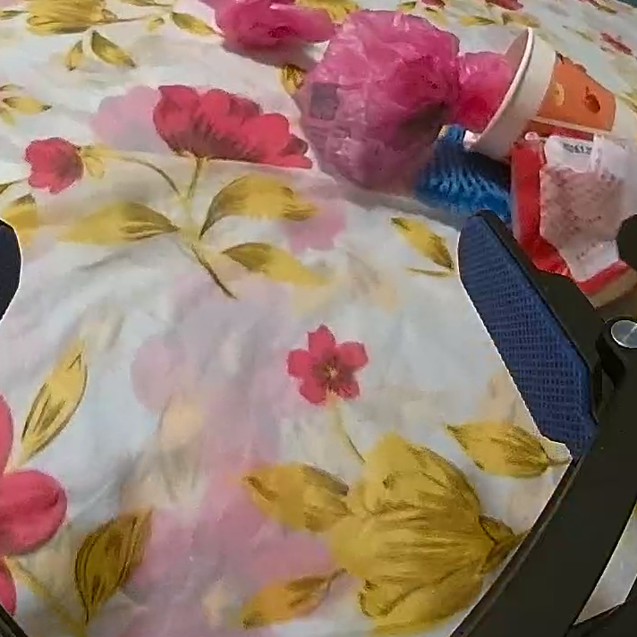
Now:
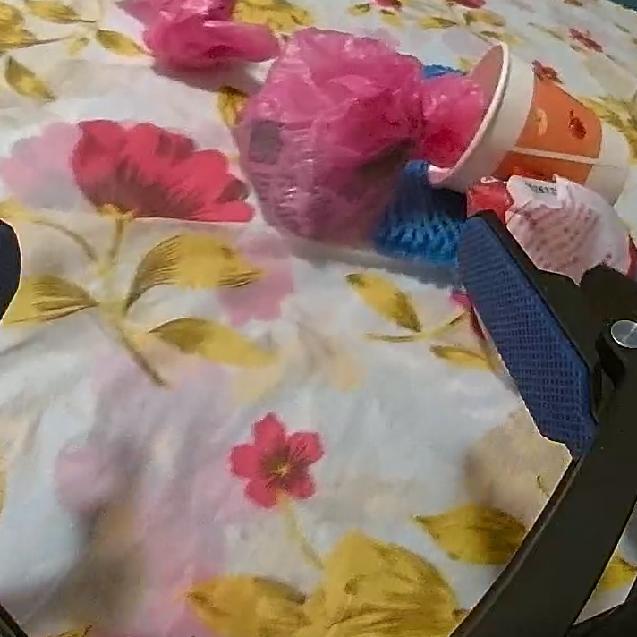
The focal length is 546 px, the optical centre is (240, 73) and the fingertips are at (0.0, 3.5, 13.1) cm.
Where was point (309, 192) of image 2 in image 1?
[361, 141]
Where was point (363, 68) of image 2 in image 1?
[408, 37]
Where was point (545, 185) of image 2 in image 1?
[581, 144]
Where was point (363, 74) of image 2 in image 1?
[408, 42]
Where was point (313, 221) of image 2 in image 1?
[364, 167]
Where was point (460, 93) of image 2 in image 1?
[490, 66]
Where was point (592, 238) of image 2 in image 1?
[616, 201]
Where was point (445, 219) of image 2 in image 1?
[478, 177]
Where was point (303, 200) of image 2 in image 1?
[356, 149]
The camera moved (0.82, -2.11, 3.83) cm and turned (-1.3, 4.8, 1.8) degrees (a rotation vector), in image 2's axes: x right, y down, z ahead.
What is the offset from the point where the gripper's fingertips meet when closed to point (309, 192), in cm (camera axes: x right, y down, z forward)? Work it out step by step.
Match in image 1: (361, 141)
Lens distortion: small
Without the rotation = (361, 141) rotated by (1.3, -4.8, -1.8) degrees = (315, 124)
Shift in y = 124 − 192 = -68 px
Pixels from centre = 124 − 73 = 51 px
Depth = (focal length × move down − pixels from centre × move ahead) / shift = (546 × (-2.11) − 51 × 3.83) / (-68) = (-1152.06 − 195.33) / (-68) = -1347.39 / (-68) = 19.8 cm
Right of the camera = (x − centre x) × depth / focal length = (309 − 240) × 19.8 / 546 = 2.5 cm
Down from the camera = (y − centre y) × depth / focal length = (192 − 73) × 19.8 / 546 = 4.3 cm
Offset = (right, down, depth) − fingertips = (2.5, 4.3, 19.8) − (0.0, 3.5, 13.1) = (2.5, 0.8, 6.7) cm
Would closing now pinch that exact spot? no
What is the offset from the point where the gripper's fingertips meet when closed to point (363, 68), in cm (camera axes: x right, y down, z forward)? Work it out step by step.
Match in image 1: (408, 37)
Lens distortion: small
Without the rotation = (408, 37) rotated by (1.3, -4.8, -1.8) degrees = (358, 21)
Shift in y = 21 − 68 = -47 px
Pixels from centre = 21 − 73 = -52 px
Depth = (focal length × move down − pixels from centre × move ahead) / shift = (546 × (-2.11) − (-52) × 3.83) / (-47) = (-1152.06 − (-199.16)) / (-47) = -952.9 / (-47) = 20.3 cm
Right of the camera ≈ 4.7 cm
Down from the camera ≈ -0.2 cm
Offset = (right, down, depth) − fingertips = (4.7, -0.2, 20.3) − (0.0, 3.5, 13.1) = (4.7, -3.7, 7.2) cm
Would closing now pinch that exact spot? no
